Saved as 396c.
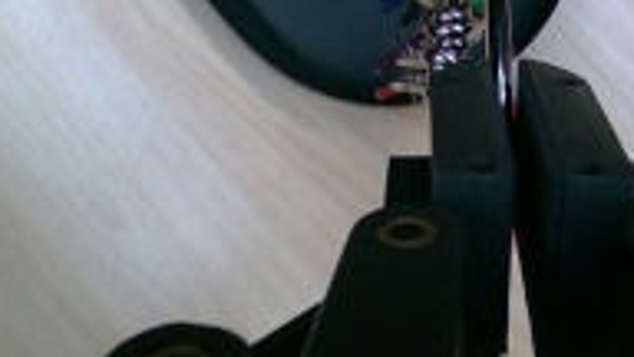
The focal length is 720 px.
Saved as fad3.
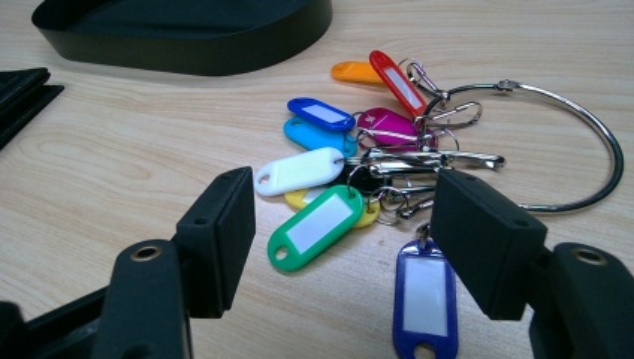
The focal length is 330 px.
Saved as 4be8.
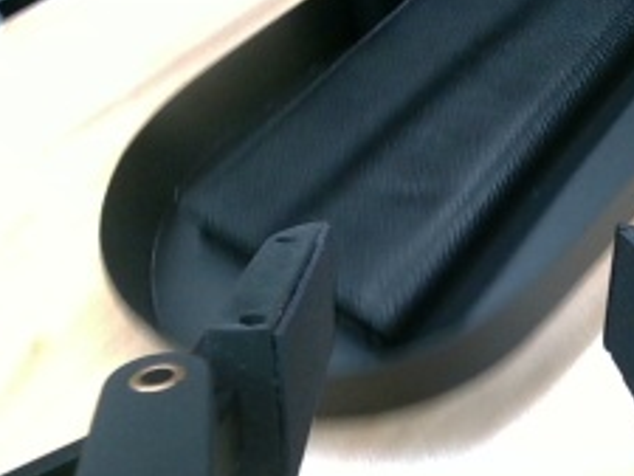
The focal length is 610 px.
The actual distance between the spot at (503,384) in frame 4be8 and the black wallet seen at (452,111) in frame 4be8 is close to 92 millimeters.
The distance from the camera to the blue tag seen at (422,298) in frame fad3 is 117 millimeters.
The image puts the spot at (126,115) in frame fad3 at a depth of 224 millimeters.
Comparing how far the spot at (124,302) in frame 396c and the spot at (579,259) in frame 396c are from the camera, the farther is the spot at (124,302) in frame 396c.
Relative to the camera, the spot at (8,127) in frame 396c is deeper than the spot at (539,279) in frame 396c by 244 millimeters.
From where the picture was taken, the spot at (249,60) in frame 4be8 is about 244 millimeters away.
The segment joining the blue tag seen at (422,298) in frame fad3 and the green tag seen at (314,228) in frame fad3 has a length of 50 millimeters.
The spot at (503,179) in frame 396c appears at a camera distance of 78 millimeters.
